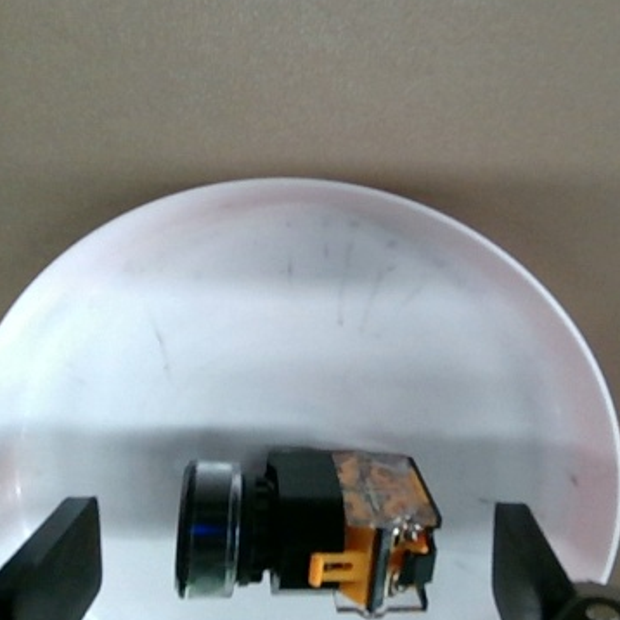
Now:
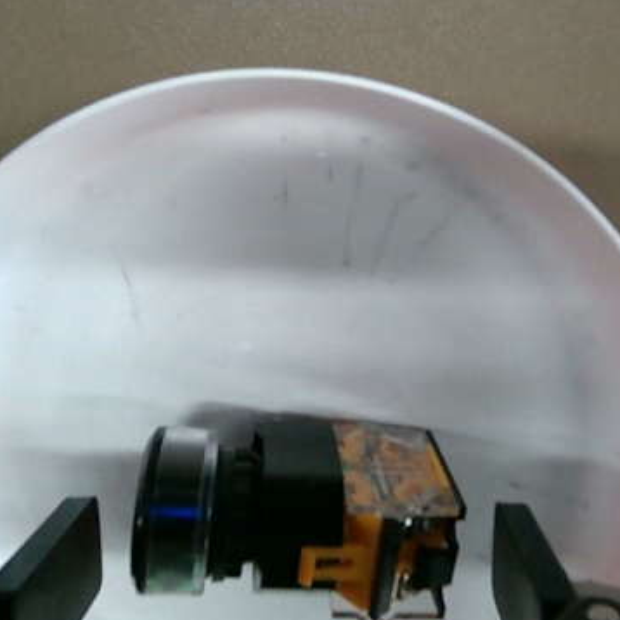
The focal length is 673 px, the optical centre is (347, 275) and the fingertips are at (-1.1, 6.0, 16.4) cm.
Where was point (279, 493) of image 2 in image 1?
[292, 512]
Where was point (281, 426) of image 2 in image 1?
[290, 457]
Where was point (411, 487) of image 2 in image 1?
[397, 503]
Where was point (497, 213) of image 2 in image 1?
[461, 281]
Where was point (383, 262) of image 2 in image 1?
[370, 321]
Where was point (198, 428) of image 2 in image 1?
[223, 461]
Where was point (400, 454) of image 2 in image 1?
[388, 477]
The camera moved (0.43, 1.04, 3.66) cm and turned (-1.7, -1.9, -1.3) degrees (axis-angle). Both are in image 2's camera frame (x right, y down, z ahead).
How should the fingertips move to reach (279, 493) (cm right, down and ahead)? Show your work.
Match in image 1: (292, 512)
Lens distortion: small
Without the rotation = (292, 512) rotated by (1.7, 1.9, 1.3) degrees = (310, 488)
Disparity in x = 310 - 279 = 31 px
Pixels from centre = 310 - 347 = -37 px
Depth = (focal length * move right - pixels from centre * move ahead) / disparity = (673 * 0.43 - (-37) * 3.66) / 31 = (289.39 - (-135.42)) / 31 = 424.81 / 31 = 13.7 cm
Right of the camera = (x - centre x) * depth / focal length = (279 - 347) * 13.7 / 673 = -1.4 cm
Down from the camera = (y - centre y) * depth / focal length = (493 - 275) * 13.7 / 673 = 4.4 cm
From the fingertips = (right, down, depth) - fingertips = (-1.4, 4.4, 13.7) - (-1.1, 6.0, 16.4) = (-0.3, -1.6, -2.7) cm
If I closed now, would that point be between the fingertips? no
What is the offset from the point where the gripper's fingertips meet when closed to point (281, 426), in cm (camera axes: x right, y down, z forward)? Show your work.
Match in image 1: (290, 457)
Lens distortion: small
Without the rotation = (290, 457) rotated by (1.7, 1.9, 1.3) degrees = (309, 434)
Disparity in x = 309 - 281 = 28 px
Pixels from centre = 309 - 347 = -38 px
Depth = (focal length * move right - pixels from centre * move ahead) / disparity = (673 * 0.43 - (-38) * 3.66) / 28 = (289.39 - (-139.08)) / 28 = 428.47 / 28 = 15.3 cm
Right of the camera = (x - centre x) * depth / focal length = (281 - 347) * 15.3 / 673 = -1.5 cm
Down from the camera = (y - centre y) * depth / focal length = (426 - 275) * 15.3 / 673 = 3.4 cm
From the fingertips = (right, down, depth) - fingertips = (-1.5, 3.4, 15.3) - (-1.1, 6.0, 16.4) = (-0.4, -2.6, -1.1) cm
If I closed now, would that point be between the fingertips? no
